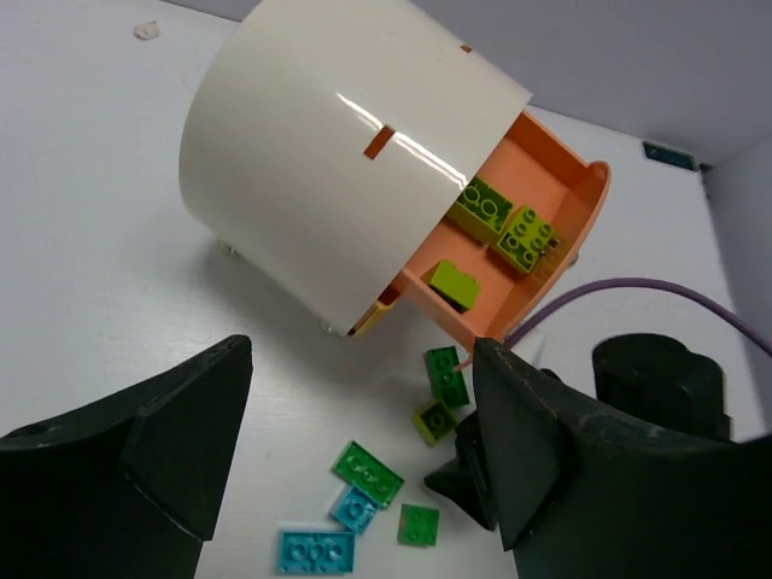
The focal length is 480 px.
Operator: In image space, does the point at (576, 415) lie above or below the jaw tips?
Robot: Below
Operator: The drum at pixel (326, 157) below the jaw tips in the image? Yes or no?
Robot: No
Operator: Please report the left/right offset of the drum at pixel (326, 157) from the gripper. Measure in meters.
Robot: 0.026 m to the left
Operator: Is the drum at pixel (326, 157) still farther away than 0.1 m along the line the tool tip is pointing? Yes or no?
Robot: Yes
